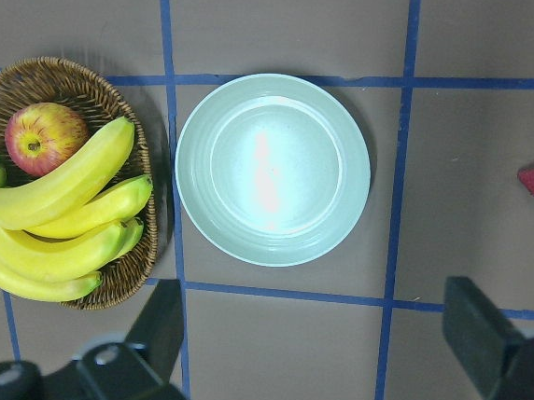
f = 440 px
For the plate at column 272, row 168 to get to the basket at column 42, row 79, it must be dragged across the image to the left.
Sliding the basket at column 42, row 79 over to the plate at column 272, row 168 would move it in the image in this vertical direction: down.
